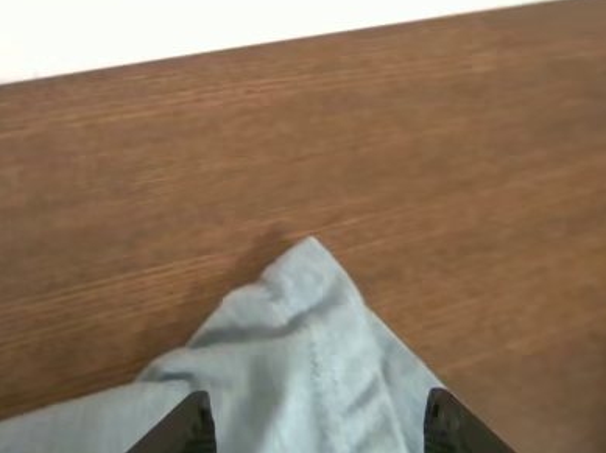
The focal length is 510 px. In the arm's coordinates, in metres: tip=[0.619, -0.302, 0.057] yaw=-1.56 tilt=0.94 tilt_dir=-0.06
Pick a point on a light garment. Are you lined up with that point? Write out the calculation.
Light garment: pixel (313, 379)
Going straight down, the gripper lands at: (304, 438)
Gap right in the image ≈ 0.002 m
Gap up in the image ≈ 0.015 m
Image right, in the arm's axes = (cos(yaw), sin(yaw)) = (cos(-1.56), sin(-1.56)) = (0.011, -1.000)
Image up, in the arm's axes = (-sin(yaw), cos(yaw)) = (1.000, 0.011)
Move = gap right · image right + gap up · image up = 0.002 · (0.011, -1.000) + 0.015 · (1.000, 0.011) = (0.015, -0.002) m
Target = tip + move = (0.619, -0.302) + (0.015, -0.002) = (0.634, -0.304) m
Length of the move = √(0.015² + (-0.002)²) = 0.015 m
Lined up (within 0.02 m)? 0.015 < 0.02, so yes
